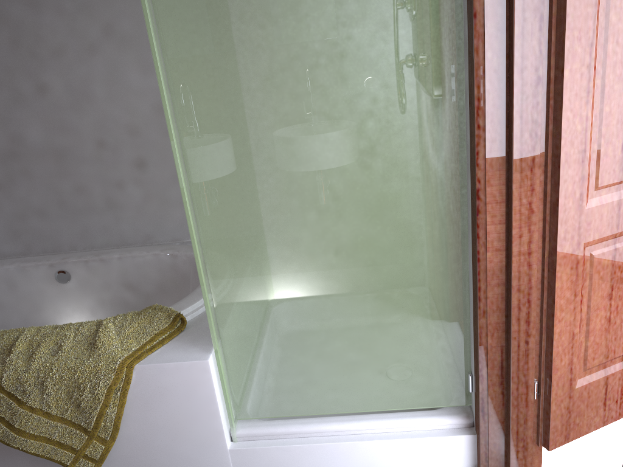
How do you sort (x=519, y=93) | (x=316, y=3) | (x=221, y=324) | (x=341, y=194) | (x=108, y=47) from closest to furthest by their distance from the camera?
(x=519, y=93), (x=316, y=3), (x=341, y=194), (x=221, y=324), (x=108, y=47)

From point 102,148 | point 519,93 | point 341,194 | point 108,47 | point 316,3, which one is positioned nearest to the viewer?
point 519,93

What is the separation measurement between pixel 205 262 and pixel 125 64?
1230 mm

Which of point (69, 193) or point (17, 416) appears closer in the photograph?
point (17, 416)

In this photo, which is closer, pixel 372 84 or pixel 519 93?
pixel 519 93

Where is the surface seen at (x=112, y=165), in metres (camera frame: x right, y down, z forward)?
(-0.91, -0.31, 2.46)

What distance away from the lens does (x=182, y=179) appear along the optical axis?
1.40 m

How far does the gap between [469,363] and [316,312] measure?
18.9 inches

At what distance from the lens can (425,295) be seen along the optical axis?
1519 mm

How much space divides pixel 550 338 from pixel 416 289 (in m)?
0.36

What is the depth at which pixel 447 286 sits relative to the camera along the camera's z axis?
151 centimetres

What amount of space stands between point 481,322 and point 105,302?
174cm

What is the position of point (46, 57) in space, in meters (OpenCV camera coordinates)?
(-1.14, -0.75, 2.31)

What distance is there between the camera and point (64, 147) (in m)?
2.45

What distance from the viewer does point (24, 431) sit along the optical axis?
63.5 inches

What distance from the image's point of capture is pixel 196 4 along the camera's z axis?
1.29 meters

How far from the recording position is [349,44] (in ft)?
4.26

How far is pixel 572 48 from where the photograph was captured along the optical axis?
1.14m

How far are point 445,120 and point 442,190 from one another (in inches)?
7.1

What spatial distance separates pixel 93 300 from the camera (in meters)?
2.48

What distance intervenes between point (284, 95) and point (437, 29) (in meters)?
0.40

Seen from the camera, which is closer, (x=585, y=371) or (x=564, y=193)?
(x=564, y=193)

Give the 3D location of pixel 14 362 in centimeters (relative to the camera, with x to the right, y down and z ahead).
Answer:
(-89, 38, 161)
